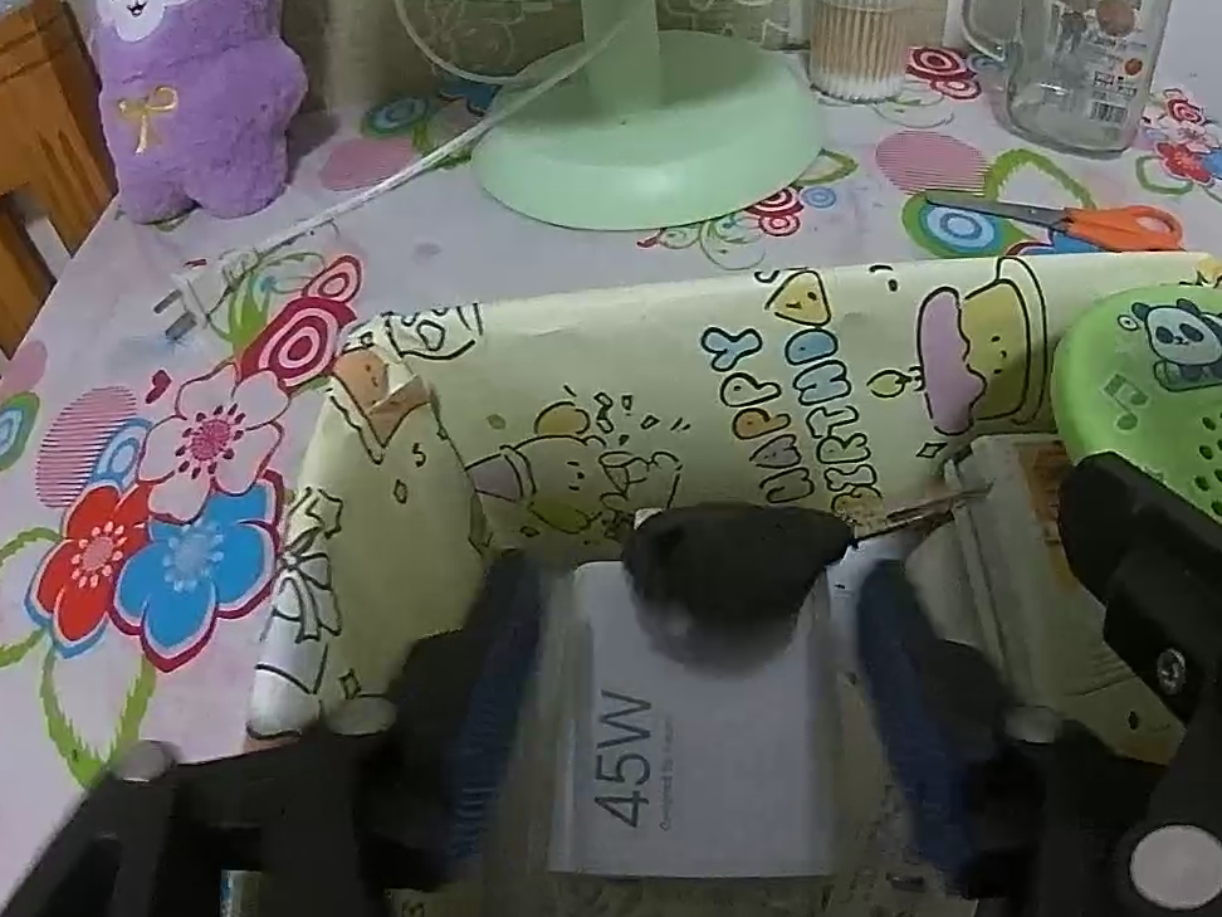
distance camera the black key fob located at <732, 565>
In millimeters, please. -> 124 mm
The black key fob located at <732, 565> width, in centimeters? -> 2.3 cm
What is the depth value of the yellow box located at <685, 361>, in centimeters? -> 15.2 cm
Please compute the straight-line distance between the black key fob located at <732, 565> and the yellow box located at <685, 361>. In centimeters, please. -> 4.5 cm
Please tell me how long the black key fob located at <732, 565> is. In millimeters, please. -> 34 mm
